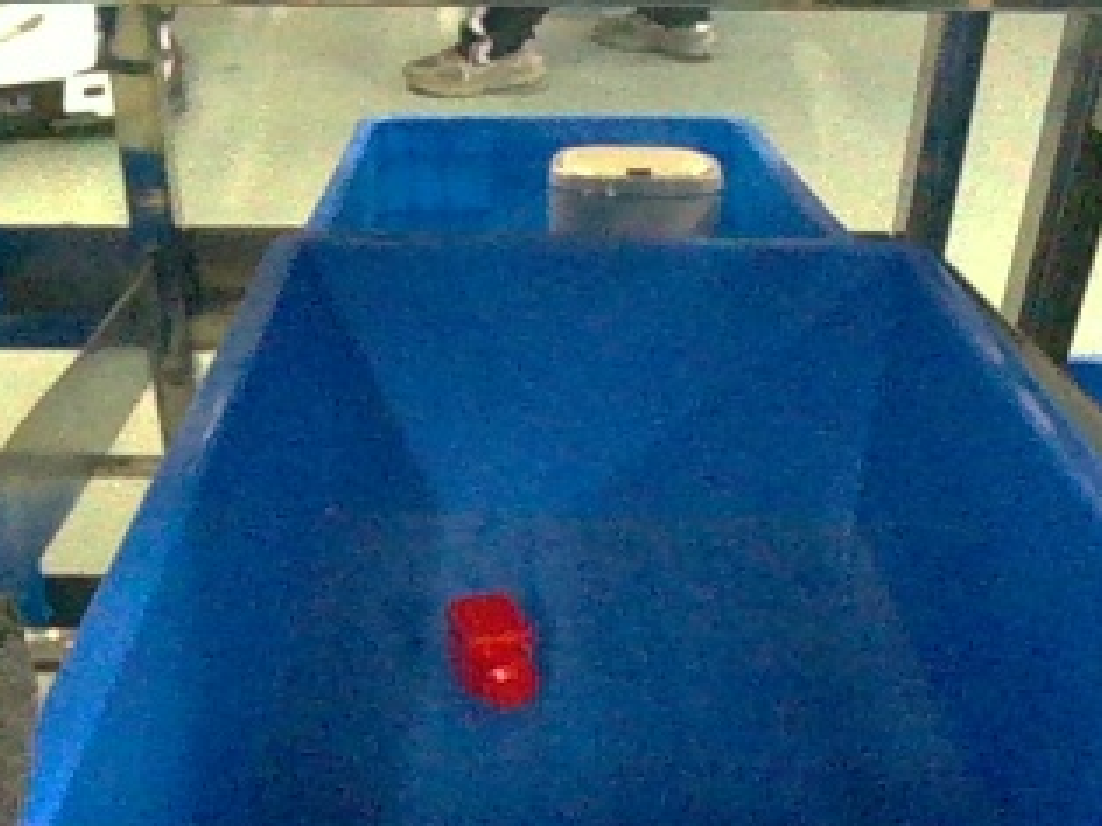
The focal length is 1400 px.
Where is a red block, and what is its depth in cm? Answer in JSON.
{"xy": [488, 645], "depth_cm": 66.0}
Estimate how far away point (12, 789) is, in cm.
9.5
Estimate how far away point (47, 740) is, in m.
0.374
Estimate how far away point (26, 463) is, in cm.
84.7
